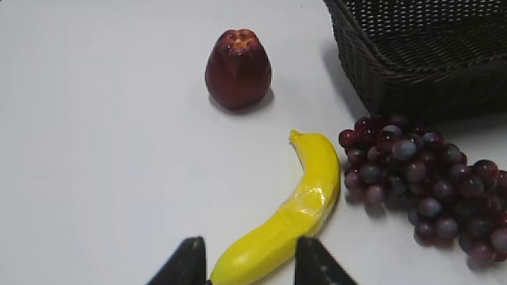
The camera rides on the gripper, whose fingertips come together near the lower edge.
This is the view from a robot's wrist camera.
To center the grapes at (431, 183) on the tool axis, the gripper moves 15.3 cm right and 7.9 cm down.
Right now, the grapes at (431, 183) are 28.8 cm from the gripper tips.
